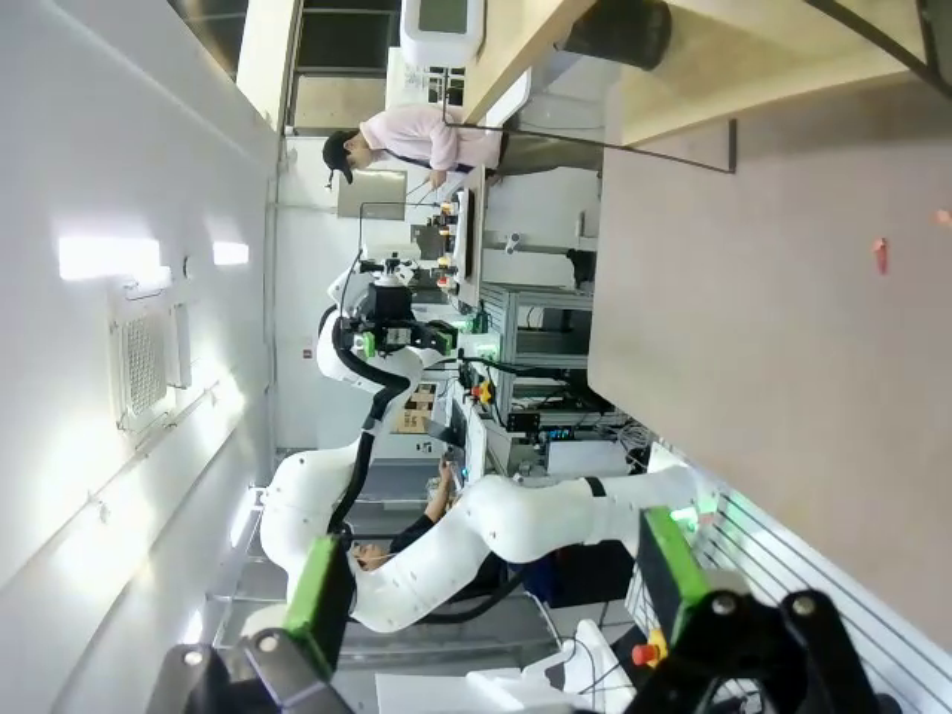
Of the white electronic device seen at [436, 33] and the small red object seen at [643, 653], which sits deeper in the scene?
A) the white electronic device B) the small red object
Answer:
B
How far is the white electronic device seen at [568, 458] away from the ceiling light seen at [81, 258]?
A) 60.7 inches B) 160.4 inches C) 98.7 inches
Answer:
C
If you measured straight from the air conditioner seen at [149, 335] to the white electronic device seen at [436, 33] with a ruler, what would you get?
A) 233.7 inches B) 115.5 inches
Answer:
B
